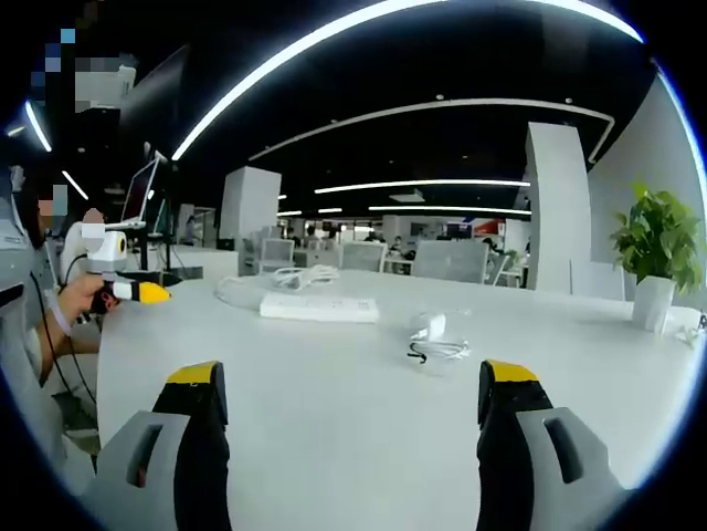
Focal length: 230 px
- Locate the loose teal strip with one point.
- I'd need a view that shows the loose teal strip, and this one doesn't.
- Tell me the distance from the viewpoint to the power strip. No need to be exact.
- Approx. 392 mm
